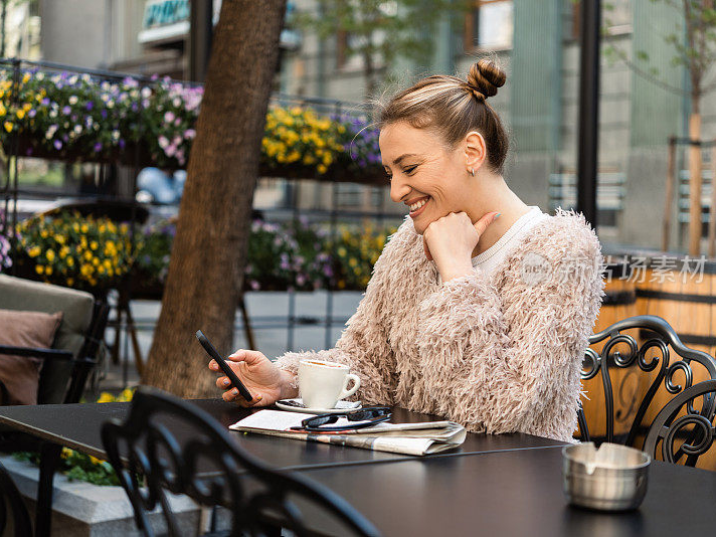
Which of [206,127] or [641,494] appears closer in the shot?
[641,494]

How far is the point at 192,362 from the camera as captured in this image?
4029mm

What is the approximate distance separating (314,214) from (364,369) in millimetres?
5730

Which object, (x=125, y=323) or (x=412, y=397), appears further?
(x=125, y=323)

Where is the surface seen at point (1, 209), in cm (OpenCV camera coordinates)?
(-206, -34, 563)

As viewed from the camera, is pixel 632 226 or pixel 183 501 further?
pixel 632 226

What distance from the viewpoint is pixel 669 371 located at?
2.60 meters

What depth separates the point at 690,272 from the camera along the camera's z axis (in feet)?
13.2

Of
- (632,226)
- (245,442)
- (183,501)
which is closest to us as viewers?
(245,442)

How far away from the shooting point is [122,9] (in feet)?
81.6

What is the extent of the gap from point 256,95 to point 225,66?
0.56 ft

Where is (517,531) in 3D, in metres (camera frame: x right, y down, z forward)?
(0.21, 0.35, 1.29)

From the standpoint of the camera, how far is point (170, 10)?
22576 millimetres

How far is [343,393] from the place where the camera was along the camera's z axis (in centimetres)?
211

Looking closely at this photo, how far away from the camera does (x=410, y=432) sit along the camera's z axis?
1.82 meters

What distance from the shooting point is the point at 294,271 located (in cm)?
701

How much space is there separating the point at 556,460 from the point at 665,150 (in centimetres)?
1327

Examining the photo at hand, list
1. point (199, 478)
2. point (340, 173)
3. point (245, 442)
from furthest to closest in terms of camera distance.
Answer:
point (340, 173) > point (245, 442) > point (199, 478)

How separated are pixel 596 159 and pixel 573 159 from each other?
8952mm

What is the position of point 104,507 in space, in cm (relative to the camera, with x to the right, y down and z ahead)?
(-85, 80, 328)

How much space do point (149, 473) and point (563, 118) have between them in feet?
49.1

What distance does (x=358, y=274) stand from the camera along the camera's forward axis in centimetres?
738

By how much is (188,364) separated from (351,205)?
1418cm
